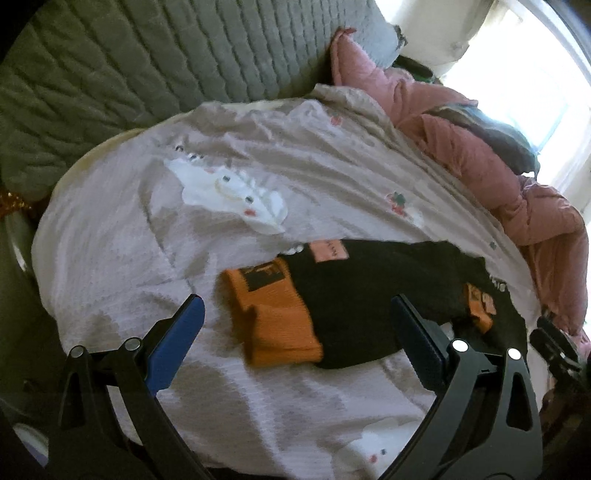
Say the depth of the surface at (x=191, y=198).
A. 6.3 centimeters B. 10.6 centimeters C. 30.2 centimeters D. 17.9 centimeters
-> D. 17.9 centimeters
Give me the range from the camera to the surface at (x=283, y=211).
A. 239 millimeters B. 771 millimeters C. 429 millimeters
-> A. 239 millimeters
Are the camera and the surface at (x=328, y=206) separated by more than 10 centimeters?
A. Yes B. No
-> A. Yes
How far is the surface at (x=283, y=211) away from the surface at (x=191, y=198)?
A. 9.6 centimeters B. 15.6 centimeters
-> A. 9.6 centimeters
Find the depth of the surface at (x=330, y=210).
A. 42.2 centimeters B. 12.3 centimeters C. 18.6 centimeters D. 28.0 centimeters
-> D. 28.0 centimeters
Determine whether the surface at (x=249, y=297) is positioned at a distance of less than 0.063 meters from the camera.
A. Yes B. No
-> B. No
